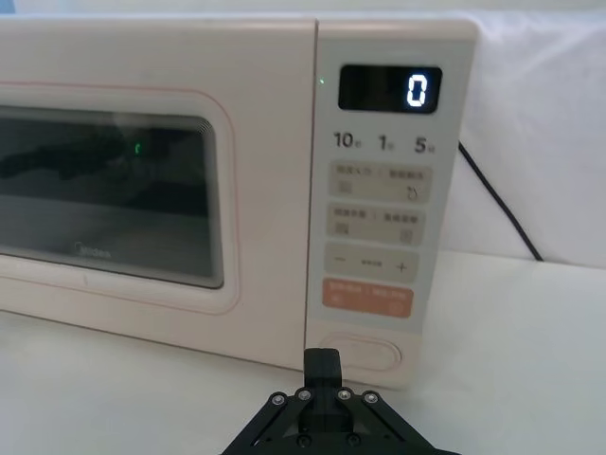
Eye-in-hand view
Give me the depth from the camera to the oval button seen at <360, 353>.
Roughly 26.6 cm.
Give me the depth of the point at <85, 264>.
Roughly 30.8 cm.
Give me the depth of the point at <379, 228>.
Roughly 22.7 cm.
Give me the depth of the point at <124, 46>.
Roughly 22.2 cm.
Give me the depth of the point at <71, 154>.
Roughly 26.8 cm.
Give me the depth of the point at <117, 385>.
Roughly 28.8 cm.
